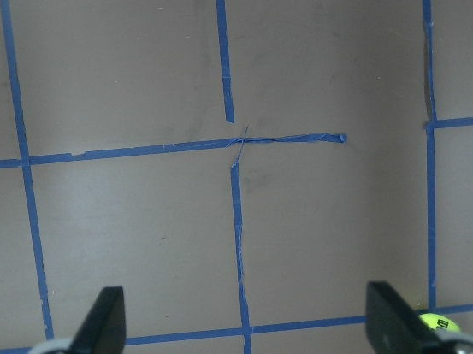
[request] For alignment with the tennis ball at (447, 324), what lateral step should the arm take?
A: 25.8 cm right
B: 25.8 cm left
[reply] A
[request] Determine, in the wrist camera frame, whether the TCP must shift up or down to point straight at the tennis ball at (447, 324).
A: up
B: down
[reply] B
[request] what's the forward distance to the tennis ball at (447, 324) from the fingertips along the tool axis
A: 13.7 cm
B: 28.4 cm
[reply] B
